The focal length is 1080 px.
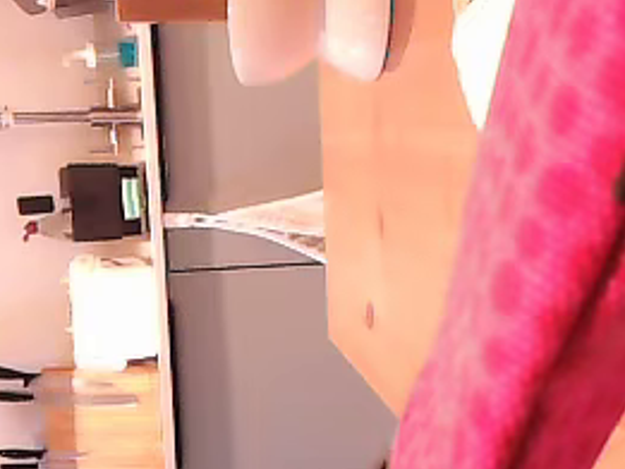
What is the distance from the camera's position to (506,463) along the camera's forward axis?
0.381 ft

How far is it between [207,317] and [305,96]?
59.4 centimetres

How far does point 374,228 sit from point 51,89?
243.2 centimetres

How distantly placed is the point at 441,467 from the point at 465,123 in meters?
0.404

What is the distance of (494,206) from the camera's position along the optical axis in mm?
120

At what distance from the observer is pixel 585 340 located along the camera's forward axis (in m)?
0.113

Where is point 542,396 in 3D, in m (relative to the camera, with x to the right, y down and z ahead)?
(0.025, 0.017, 0.114)

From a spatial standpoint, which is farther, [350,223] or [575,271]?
[350,223]

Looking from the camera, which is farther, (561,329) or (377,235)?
(377,235)

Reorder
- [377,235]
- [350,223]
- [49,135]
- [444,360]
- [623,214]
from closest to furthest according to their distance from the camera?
[623,214] → [444,360] → [377,235] → [350,223] → [49,135]

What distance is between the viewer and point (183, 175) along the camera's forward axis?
8.813ft

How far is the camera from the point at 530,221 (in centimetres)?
11.1

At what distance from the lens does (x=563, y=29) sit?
0.354 ft

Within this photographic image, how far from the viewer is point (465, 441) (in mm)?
118

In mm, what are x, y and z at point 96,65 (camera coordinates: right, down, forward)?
(-569, -450, 3038)

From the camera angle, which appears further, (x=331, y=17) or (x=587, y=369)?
(x=331, y=17)

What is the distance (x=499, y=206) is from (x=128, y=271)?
2.783 metres

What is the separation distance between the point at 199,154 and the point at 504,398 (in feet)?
8.530

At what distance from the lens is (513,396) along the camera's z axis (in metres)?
0.114

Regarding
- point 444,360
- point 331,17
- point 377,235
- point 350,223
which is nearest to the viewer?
point 444,360

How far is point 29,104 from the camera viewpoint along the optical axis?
304.0cm

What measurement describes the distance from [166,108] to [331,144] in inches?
70.13

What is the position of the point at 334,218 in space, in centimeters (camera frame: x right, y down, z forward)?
(1.9, -1.4, 95.2)
